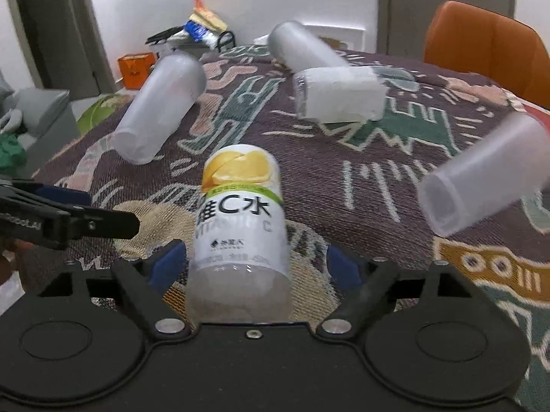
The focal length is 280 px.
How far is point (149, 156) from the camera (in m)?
0.30
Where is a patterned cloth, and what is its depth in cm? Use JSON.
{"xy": [350, 180], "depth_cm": 26.2}
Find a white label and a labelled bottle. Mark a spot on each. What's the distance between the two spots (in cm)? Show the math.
White label: at (240, 226), depth ~ 15.8 cm
Labelled bottle: at (240, 259), depth ~ 14.2 cm
Gap in the image plane ~ 1.4 cm
Depth gap = 15.8 - 14.2 = 1.6 cm
Straight-line distance = sqrt(gap in the image plane**2 + depth gap**2) = sqrt(1.4**2 + 1.6**2) = 2.1 cm
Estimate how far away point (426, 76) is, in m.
0.41
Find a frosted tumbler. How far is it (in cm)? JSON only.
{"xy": [177, 80], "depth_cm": 33.7}
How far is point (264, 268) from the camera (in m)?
0.14
